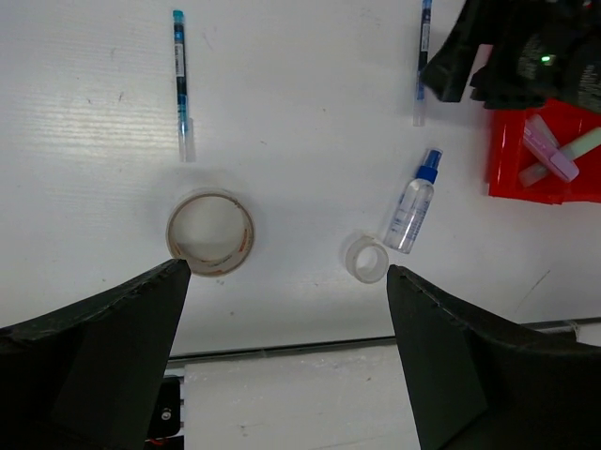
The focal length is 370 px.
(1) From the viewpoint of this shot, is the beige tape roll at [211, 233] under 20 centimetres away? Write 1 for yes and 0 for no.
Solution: 0
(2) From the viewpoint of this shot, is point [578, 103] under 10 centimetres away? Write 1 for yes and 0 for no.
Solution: 0
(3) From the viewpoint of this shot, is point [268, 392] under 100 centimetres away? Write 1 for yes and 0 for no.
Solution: 1
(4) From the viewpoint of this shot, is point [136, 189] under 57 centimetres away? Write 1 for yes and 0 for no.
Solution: 1
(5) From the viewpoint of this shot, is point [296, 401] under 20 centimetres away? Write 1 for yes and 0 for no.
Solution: 0
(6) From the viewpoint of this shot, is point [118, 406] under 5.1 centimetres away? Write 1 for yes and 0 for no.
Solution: 0
